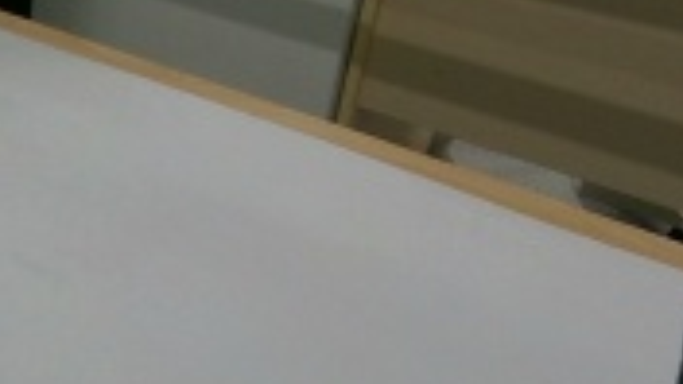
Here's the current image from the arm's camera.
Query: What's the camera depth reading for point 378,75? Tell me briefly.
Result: Point 378,75 sits about 1586 mm away.
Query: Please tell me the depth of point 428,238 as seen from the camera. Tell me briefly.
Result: I'd say 384 mm.
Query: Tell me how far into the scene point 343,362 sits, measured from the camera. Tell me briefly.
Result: It's about 279 mm away.
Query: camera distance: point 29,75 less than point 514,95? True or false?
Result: True.
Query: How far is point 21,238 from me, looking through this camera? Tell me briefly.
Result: Looks like 305 mm.
